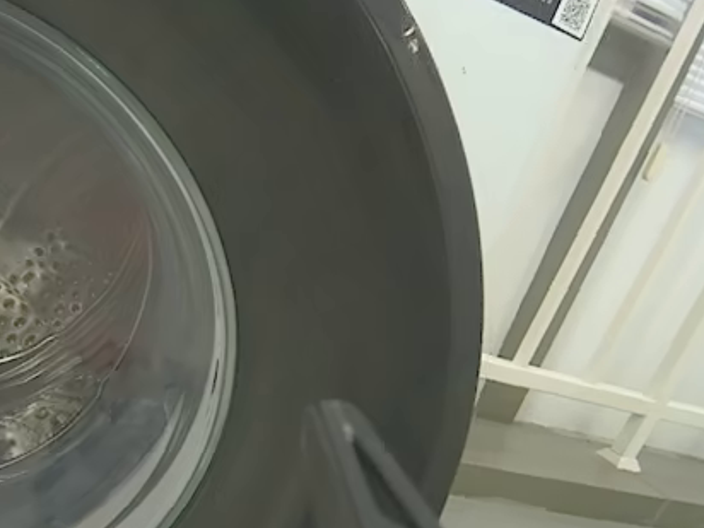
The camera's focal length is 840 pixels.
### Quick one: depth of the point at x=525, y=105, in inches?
It's 17.3 inches away.

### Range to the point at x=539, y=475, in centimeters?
The point at x=539, y=475 sits about 166.6 centimeters away.

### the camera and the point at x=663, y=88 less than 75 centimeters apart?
nope

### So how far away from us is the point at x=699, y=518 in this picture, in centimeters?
It's roughly 185.6 centimeters from the lens.

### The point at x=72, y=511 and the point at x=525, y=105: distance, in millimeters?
Close to 306 millimeters.

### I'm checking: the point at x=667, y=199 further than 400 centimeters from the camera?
nope

